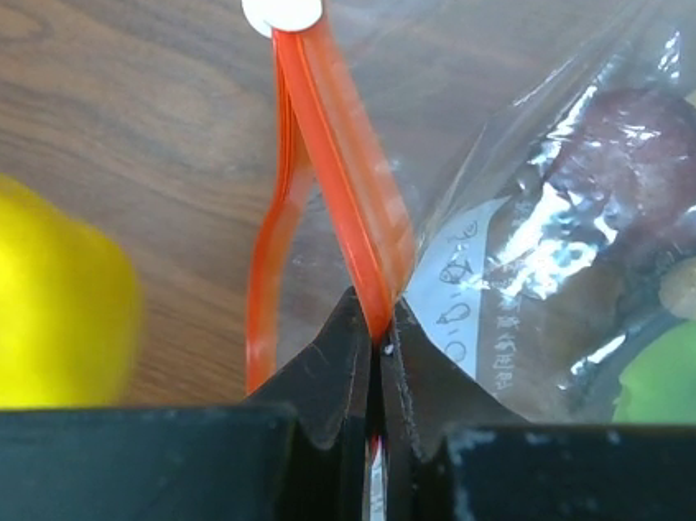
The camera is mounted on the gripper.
### In this picture, how far from the camera is pixel [581, 219]? (Unit: inches) Number only.
9.6

### the depth at pixel [466, 145]? (Unit: inches) Number only.
9.9

### I want to know how far pixel [73, 413] is from the camera. (Unit: inches) Number only.
1.4

### Could you work out the distance between pixel [581, 219] and pixel [73, 413]? (Unit: inches) Number only.
9.2

